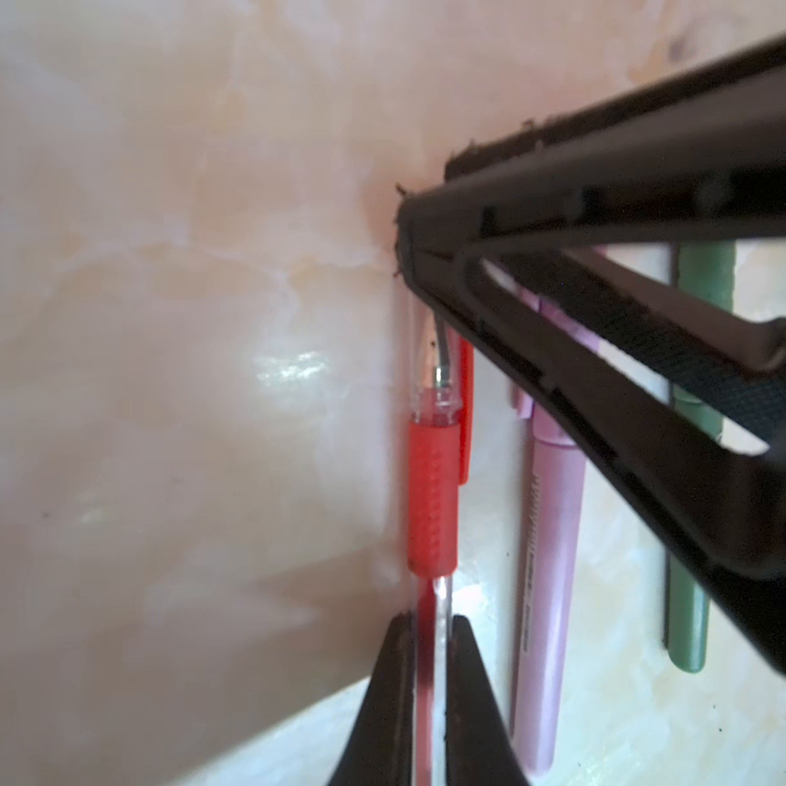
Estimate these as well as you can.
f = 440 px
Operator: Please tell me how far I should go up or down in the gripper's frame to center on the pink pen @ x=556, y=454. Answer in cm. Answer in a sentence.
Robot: You'd move 3.1 cm up.
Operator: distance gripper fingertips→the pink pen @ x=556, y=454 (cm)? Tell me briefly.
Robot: 4.7 cm.
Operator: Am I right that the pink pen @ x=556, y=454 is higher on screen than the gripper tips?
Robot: Yes.
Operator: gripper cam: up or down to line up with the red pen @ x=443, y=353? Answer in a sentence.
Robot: Nudge it up.
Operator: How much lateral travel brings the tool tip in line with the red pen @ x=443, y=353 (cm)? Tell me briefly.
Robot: For the red pen @ x=443, y=353: 0.4 cm right.
